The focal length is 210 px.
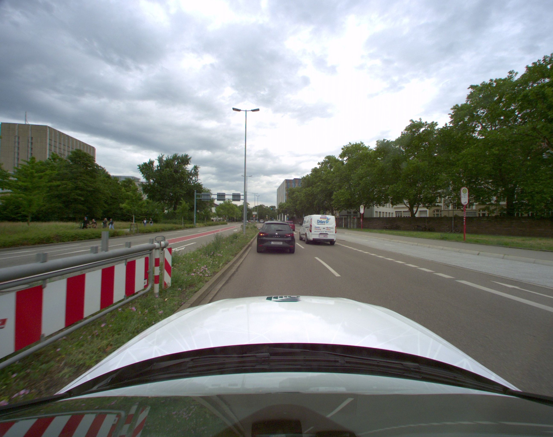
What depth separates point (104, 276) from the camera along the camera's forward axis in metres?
2.61

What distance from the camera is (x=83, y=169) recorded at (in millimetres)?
29373

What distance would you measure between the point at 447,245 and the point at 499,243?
2588mm

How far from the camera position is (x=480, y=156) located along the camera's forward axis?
24.2 m

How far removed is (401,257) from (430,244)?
17.1 ft

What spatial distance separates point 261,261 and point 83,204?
35.6m

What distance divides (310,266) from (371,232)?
70.1 feet

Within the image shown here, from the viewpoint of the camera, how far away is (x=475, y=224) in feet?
90.7

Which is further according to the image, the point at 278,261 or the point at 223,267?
the point at 278,261

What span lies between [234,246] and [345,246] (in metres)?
7.43

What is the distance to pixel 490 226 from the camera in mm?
26400

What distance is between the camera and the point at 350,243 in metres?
14.9

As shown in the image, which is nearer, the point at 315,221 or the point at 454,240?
the point at 315,221

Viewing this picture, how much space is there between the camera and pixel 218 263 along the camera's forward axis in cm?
638

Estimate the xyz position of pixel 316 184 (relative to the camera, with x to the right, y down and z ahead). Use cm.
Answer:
(866, -771, 4949)

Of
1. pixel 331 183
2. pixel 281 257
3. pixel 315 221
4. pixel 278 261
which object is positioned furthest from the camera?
pixel 331 183

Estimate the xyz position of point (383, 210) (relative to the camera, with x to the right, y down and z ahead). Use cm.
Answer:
(3017, -202, 6063)

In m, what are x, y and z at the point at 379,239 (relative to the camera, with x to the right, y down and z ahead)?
(8.68, 1.92, 18.15)

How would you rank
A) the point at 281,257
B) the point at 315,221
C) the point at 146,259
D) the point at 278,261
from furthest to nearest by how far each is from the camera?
the point at 315,221, the point at 281,257, the point at 278,261, the point at 146,259

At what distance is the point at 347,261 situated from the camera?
7.47m

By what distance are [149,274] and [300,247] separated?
8819mm

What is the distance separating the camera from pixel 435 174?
2854 cm

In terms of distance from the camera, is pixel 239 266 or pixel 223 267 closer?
pixel 223 267
